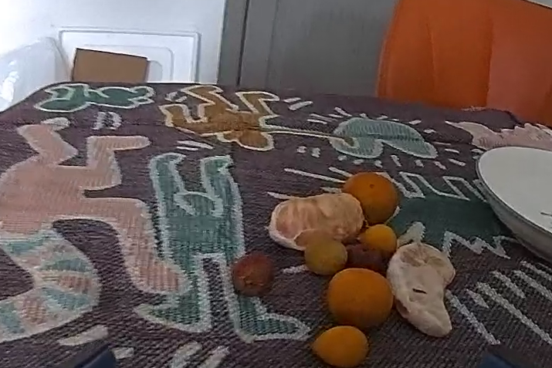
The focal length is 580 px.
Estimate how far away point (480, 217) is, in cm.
47.1
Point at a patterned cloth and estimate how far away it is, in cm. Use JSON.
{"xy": [59, 239], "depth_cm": 35.6}
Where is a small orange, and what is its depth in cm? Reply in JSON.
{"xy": [341, 345], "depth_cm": 29.5}
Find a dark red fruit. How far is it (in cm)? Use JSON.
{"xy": [252, 274], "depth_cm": 33.6}
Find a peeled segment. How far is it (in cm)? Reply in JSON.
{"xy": [422, 289], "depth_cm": 34.8}
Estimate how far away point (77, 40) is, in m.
1.712
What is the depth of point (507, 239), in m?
0.447
